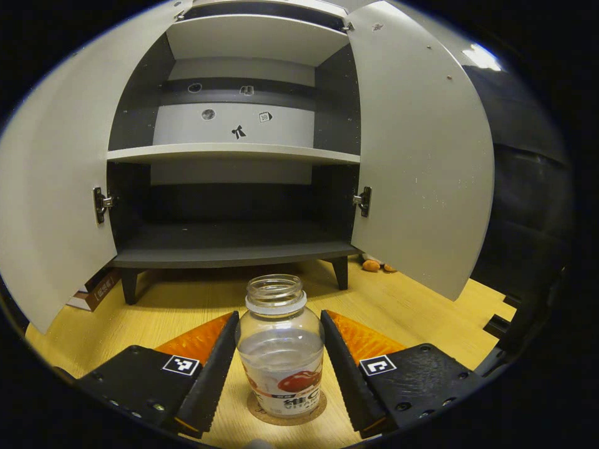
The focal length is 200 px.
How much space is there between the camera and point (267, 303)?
106mm

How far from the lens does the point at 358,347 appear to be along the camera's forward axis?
0.299 feet

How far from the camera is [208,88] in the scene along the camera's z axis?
39.8 cm

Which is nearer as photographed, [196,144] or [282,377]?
[282,377]

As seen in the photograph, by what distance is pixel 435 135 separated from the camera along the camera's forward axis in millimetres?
194

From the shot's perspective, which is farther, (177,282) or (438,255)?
(177,282)

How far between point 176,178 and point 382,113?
1.609 feet

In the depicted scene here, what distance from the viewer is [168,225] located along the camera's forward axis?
407 millimetres

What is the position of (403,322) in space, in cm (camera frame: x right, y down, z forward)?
(21.2, 21.7, 31.3)

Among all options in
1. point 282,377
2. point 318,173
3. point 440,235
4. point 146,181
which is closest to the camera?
point 282,377

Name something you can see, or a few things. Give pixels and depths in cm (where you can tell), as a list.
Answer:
- cabinet shelves (233, 151): 25.6 cm
- box (95, 290)
- round cork coaster (315, 411)

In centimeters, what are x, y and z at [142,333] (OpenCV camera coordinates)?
(-26.0, 21.3, 20.7)

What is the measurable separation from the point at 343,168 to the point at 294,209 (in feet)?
0.72

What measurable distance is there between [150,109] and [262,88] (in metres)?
0.33

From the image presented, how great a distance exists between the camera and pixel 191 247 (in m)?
0.30

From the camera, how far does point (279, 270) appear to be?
1.596ft

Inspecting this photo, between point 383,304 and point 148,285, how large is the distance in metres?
0.53

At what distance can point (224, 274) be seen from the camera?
0.45m
